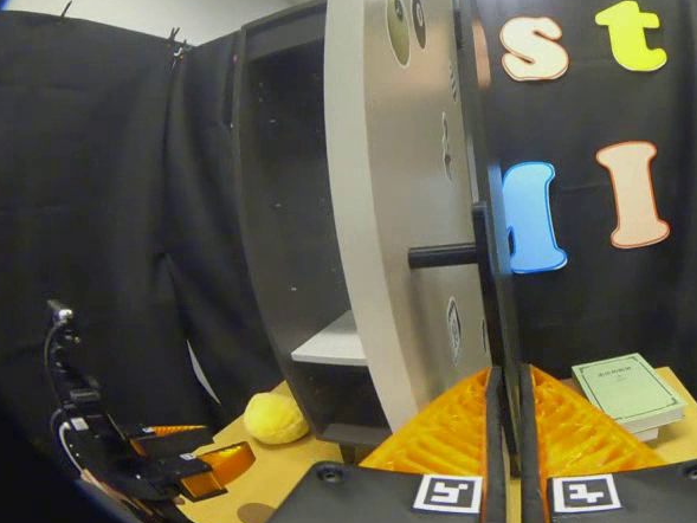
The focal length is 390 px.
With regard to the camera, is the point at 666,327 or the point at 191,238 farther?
the point at 191,238

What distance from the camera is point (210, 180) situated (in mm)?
766

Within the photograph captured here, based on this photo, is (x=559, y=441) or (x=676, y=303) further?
(x=676, y=303)

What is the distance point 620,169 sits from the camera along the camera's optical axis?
445 millimetres

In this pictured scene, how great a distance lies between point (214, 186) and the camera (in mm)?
767

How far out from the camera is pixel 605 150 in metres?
0.45

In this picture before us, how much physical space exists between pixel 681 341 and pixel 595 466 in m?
0.63

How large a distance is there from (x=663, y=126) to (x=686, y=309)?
0.36 m

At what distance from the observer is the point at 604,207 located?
47.2 centimetres

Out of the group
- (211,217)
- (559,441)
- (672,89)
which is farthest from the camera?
(211,217)

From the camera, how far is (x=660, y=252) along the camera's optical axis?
44.6 cm

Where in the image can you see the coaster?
(258, 515)

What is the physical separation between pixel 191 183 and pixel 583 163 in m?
0.78

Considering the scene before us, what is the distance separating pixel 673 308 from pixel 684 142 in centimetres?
32.7

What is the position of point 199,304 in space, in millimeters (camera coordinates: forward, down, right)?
(831, 118, -358)

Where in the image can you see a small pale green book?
(627, 388)

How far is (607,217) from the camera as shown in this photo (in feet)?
1.55

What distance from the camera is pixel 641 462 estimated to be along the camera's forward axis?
0.05 metres

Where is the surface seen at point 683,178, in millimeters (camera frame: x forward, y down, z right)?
(407, -143, 517)
